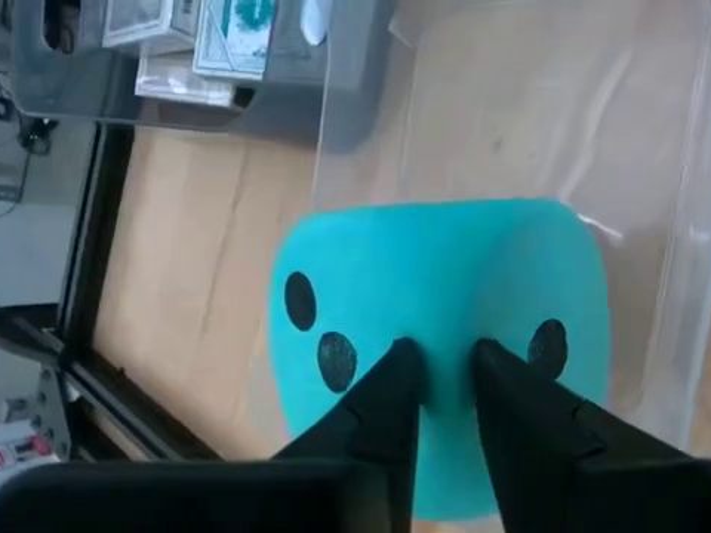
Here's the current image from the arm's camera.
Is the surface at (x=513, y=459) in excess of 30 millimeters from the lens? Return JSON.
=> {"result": true}
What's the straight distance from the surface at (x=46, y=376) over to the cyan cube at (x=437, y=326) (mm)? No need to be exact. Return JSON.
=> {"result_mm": 386}
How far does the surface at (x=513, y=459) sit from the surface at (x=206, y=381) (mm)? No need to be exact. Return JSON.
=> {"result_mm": 269}
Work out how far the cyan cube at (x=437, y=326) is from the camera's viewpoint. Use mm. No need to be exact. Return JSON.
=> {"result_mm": 96}
